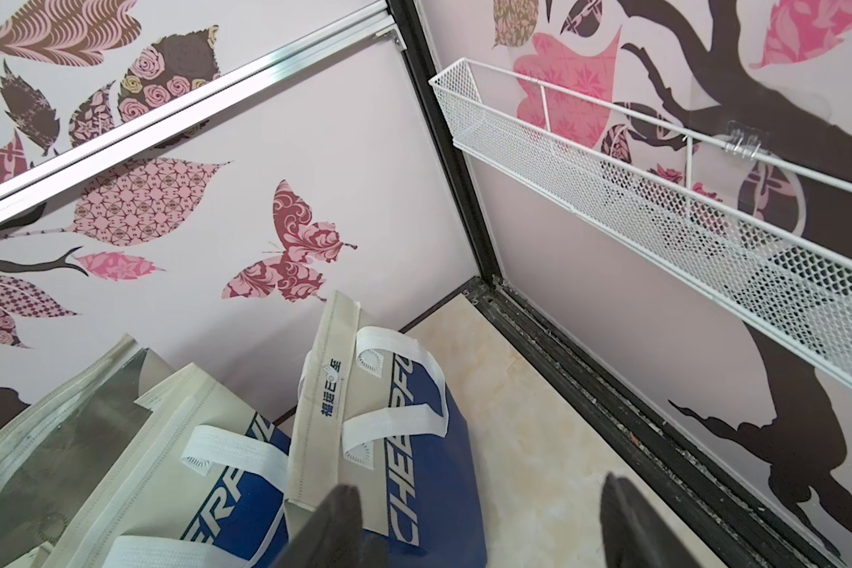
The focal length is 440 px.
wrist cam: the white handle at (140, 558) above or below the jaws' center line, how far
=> down by 26.0 cm
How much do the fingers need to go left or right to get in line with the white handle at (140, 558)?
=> left by 26.1 cm
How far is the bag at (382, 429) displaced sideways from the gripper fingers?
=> left by 8.4 cm
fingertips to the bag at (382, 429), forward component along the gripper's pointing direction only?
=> 21.2 cm
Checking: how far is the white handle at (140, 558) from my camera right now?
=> 34.1 cm
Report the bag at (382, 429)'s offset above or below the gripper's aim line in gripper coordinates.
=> down by 20.5 cm
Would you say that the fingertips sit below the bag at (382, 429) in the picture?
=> yes
